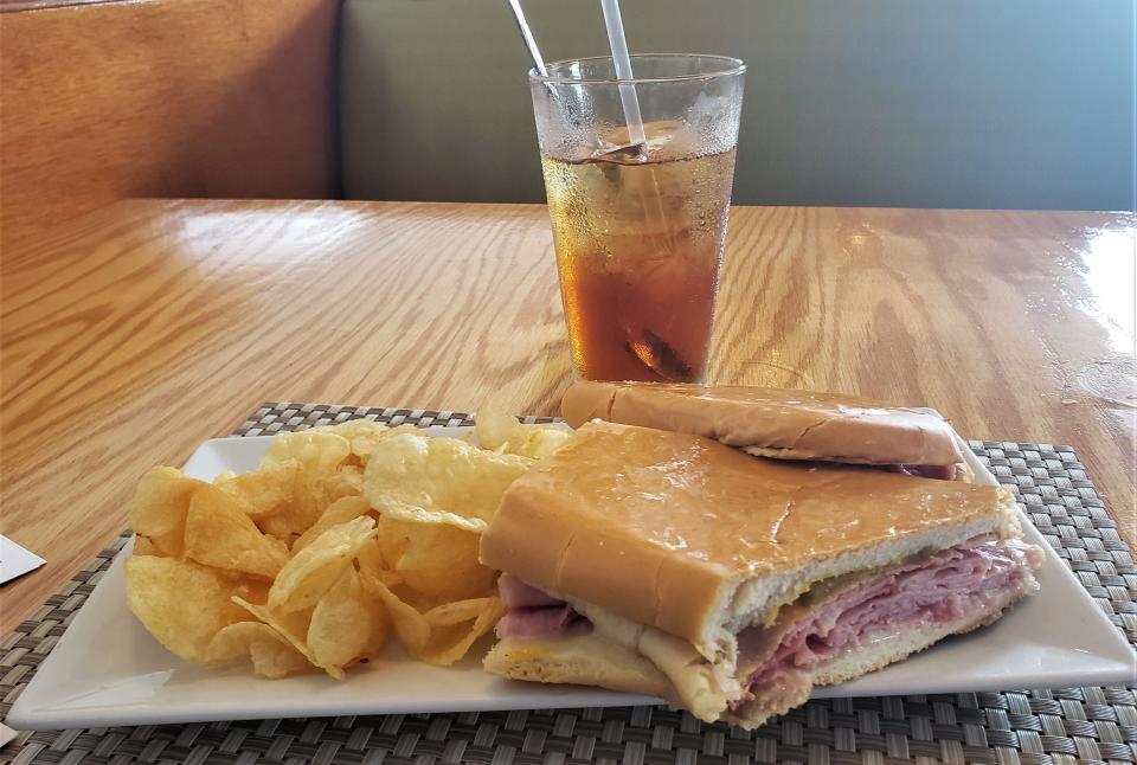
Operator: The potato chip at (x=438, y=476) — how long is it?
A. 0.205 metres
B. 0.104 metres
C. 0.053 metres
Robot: C
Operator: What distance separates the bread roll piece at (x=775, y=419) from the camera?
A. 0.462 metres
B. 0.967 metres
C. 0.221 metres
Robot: A
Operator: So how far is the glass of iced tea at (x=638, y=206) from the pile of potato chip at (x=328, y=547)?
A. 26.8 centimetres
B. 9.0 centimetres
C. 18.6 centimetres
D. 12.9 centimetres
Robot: C
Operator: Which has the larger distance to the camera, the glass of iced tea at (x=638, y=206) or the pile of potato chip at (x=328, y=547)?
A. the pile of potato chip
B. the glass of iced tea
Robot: B
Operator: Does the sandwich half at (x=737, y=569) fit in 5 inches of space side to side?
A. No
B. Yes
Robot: B
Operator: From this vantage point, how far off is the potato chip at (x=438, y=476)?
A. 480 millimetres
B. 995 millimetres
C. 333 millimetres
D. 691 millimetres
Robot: A
